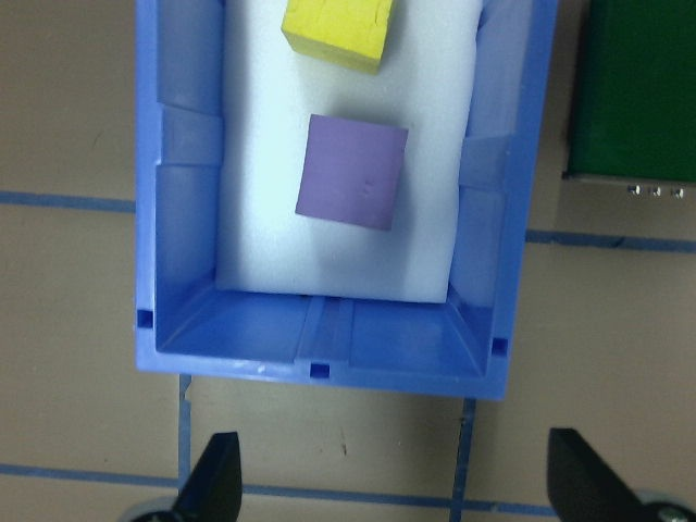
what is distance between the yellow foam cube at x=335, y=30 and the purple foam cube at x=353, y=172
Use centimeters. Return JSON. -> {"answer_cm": 7.8}
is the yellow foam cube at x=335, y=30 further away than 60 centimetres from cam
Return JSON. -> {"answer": false}
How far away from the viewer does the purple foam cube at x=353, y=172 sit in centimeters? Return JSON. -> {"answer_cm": 29.2}
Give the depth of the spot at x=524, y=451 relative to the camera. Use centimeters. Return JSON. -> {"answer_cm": 42.2}
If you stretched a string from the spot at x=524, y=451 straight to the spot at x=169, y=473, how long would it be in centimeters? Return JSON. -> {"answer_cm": 30.4}
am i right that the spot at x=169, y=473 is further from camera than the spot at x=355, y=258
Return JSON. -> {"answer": true}
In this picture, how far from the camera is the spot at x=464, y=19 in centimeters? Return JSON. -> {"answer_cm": 33.1}
